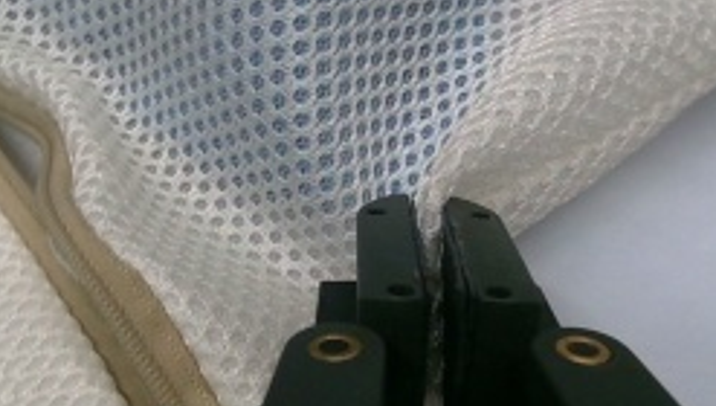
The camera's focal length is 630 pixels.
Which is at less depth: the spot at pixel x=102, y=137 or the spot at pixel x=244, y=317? The spot at pixel x=244, y=317
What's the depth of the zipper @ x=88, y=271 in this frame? 111 mm
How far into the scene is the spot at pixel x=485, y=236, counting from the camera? 89 mm
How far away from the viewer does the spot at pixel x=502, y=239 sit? 88 mm
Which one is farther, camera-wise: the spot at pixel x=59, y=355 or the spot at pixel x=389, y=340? The spot at pixel x=59, y=355
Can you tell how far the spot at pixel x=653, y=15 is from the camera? 117 mm
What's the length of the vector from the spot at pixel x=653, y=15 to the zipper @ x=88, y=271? 113 mm
